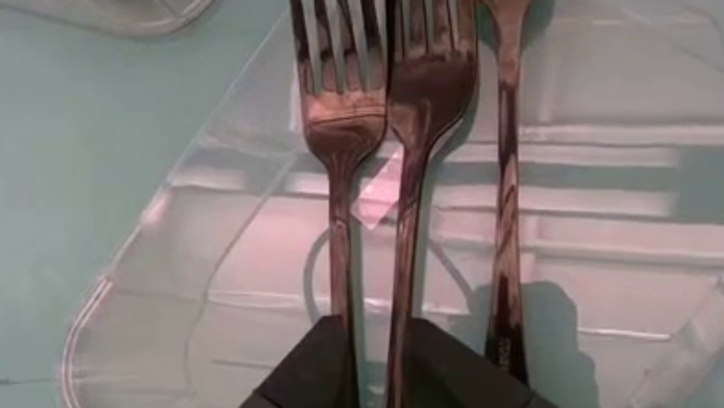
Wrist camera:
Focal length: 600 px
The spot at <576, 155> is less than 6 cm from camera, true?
no

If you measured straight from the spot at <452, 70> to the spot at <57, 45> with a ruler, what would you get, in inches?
5.5 in

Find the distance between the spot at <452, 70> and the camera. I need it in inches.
5.9 in

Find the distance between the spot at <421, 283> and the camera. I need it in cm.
15.1 cm

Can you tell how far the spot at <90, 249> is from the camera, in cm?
18.3 cm

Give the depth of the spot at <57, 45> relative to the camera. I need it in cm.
20.2 cm

